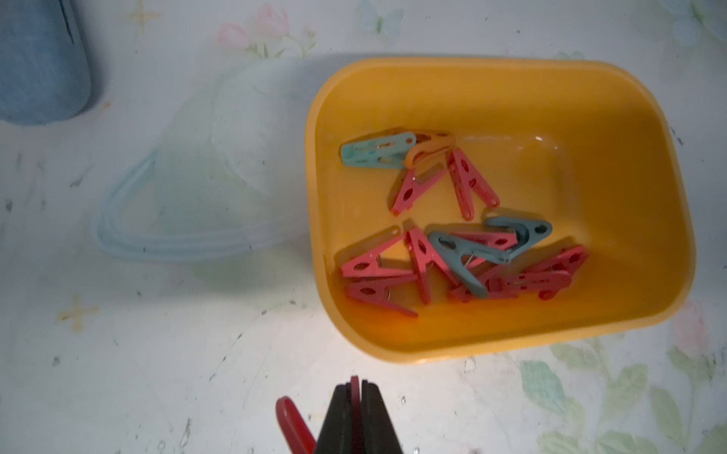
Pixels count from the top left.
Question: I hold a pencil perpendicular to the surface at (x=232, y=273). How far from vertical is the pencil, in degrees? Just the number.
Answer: 0

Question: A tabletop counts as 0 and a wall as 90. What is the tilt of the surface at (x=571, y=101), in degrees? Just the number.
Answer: 83

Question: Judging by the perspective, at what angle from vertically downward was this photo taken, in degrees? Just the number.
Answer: 14

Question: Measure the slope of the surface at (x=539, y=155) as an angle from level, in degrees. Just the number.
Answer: 1

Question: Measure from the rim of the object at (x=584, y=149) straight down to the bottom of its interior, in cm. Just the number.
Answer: 6

